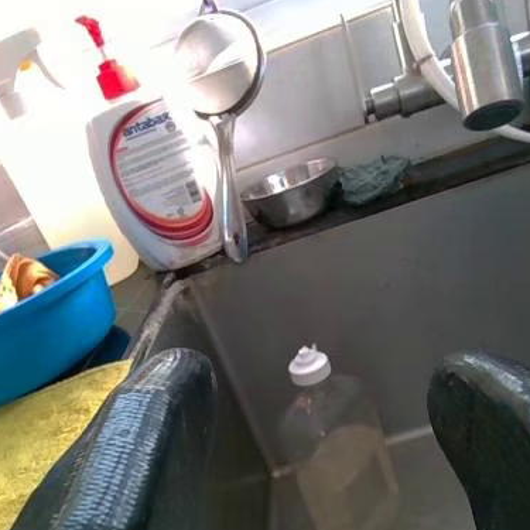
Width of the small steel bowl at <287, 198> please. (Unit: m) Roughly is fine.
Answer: 0.07 m
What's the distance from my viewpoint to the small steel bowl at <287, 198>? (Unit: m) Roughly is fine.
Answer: Its depth is about 0.44 m.
